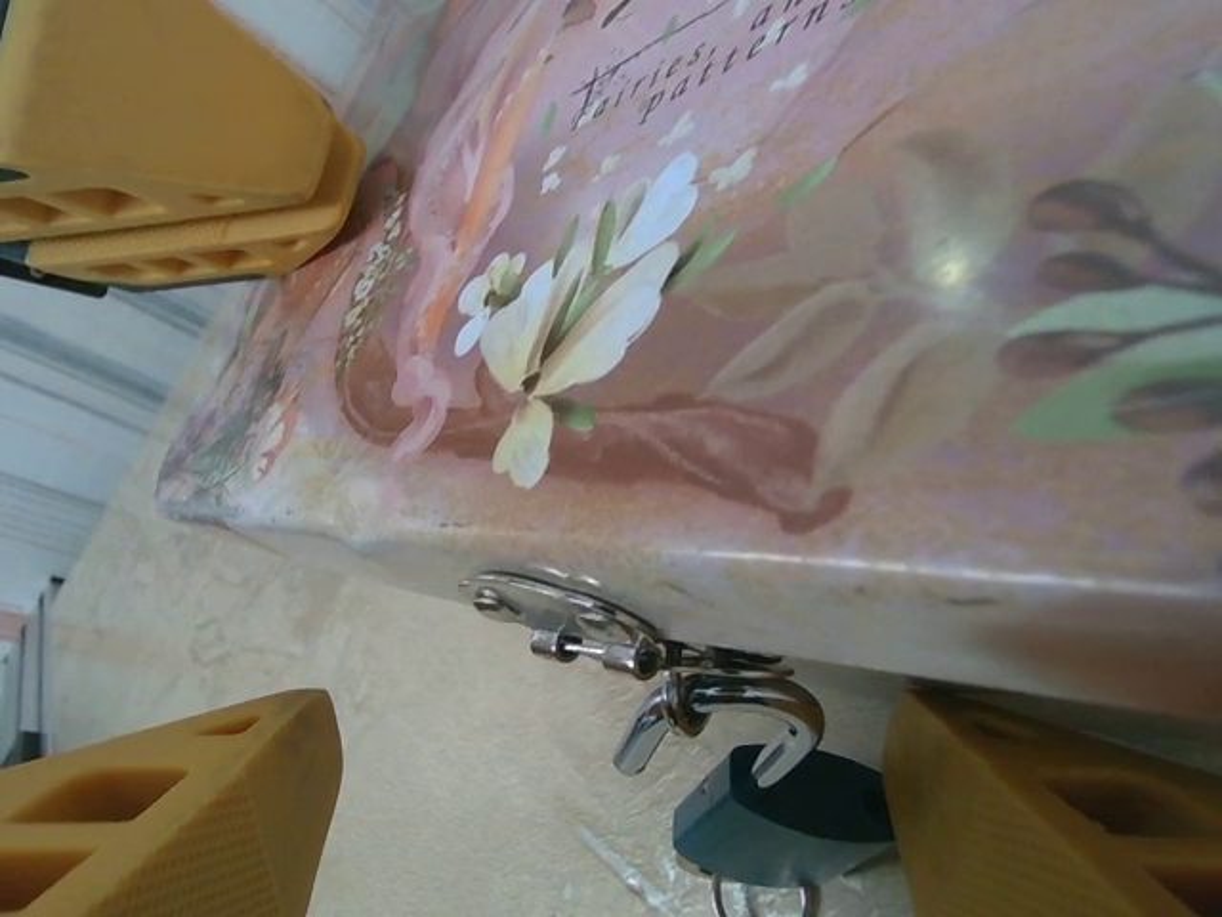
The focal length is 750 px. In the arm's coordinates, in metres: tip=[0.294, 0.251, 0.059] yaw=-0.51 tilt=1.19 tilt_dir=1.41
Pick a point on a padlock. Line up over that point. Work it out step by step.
Padlock: pixel (816, 826)
Spot straight below the gripper: (701, 752)
Gap right in the picture ≈ 0.012 m
Gap up in the picture ≈ -0.009 m
Picture right, in the arm's axes = (cos(yaw), sin(yaw)) = (cos(-0.51), sin(-0.51)) = (0.873, -0.488)
Picture up, in the arm's axes = (-sin(yaw), cos(yaw)) = (0.488, 0.873)
Move = gap right * picture right + gap up * picture up = 0.012 * (0.873, -0.488) + (-0.009) * (0.488, 0.873) = (0.006, -0.014) m
New position = tip + move = (0.294, 0.251) + (0.006, -0.014) = (0.300, 0.237) m
Distance to move = sqrt(0.006^2 + (-0.014)^2) = 0.015 m
Already lined up (within 0.02 m)? 0.015 < 0.02, so yes
